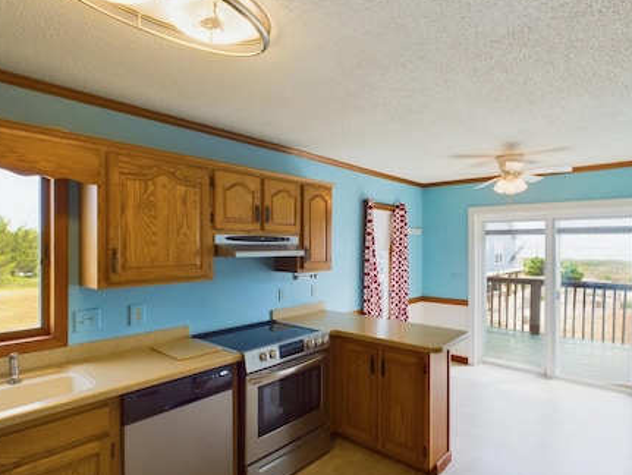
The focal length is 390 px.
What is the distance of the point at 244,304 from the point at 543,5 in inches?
104

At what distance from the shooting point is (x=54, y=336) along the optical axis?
2239mm

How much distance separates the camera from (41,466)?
1.70 m

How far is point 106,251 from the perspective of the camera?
7.10 ft

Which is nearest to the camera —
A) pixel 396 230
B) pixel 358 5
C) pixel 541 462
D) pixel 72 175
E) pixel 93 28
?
pixel 358 5

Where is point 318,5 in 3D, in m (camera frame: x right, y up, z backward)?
(0.02, 0.81, -1.40)

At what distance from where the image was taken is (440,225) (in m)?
4.95

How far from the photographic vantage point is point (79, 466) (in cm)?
179

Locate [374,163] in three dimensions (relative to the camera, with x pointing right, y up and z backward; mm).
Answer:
(620, 745, -3938)

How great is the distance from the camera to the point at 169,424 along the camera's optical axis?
2.05 meters

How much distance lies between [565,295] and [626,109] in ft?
8.08

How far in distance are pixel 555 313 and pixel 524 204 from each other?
126cm

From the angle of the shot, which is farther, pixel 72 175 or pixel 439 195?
pixel 439 195

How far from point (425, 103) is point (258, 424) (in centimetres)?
219

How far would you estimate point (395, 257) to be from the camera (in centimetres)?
452

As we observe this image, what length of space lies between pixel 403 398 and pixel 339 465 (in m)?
0.68

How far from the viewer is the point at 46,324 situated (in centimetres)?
227

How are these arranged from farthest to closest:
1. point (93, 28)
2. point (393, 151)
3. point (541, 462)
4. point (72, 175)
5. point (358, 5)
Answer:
point (393, 151) > point (541, 462) > point (72, 175) > point (93, 28) > point (358, 5)

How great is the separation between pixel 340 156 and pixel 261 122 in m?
1.10

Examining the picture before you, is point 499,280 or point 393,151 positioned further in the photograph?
point 499,280

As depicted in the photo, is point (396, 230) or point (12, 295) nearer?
point (12, 295)

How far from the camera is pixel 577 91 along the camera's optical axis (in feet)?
6.60

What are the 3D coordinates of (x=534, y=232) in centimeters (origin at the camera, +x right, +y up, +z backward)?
(252, 5, -423)
